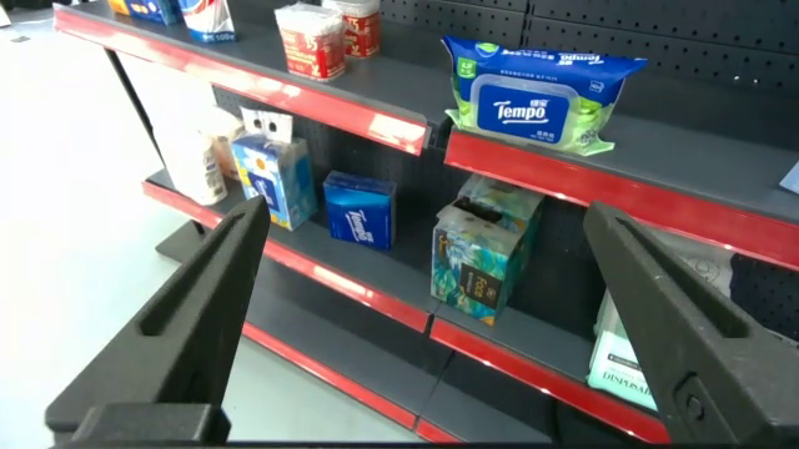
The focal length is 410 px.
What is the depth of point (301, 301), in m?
1.282
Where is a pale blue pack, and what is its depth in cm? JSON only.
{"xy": [272, 164], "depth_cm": 85.5}
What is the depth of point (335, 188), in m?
0.847
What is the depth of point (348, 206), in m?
0.855
